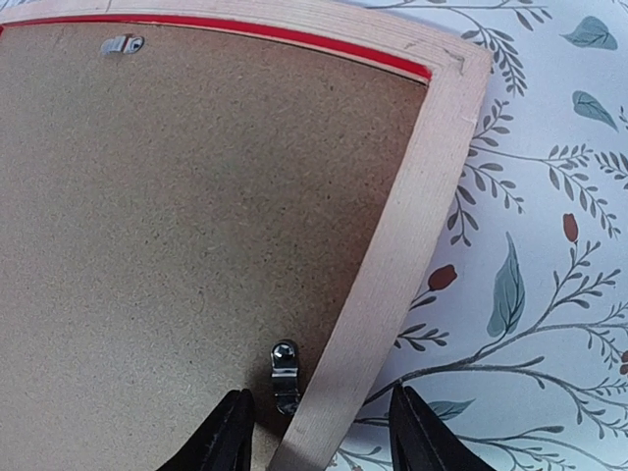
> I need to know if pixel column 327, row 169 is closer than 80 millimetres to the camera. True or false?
false
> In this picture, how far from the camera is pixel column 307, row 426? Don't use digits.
ninety millimetres
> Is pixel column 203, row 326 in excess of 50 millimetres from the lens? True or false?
true
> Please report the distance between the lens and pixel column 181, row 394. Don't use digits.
one hundred four millimetres
